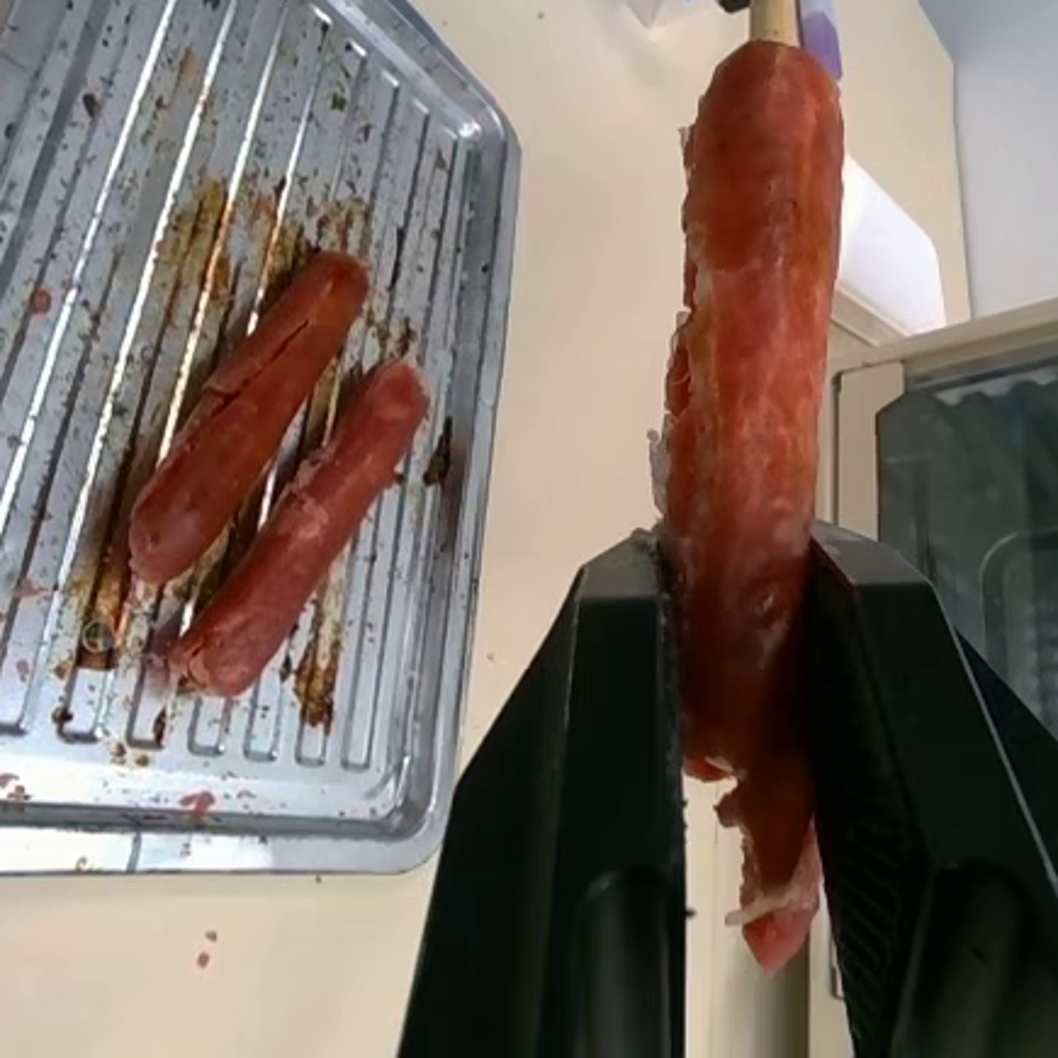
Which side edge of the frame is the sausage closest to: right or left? Left
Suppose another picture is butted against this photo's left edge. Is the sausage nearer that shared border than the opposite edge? Yes
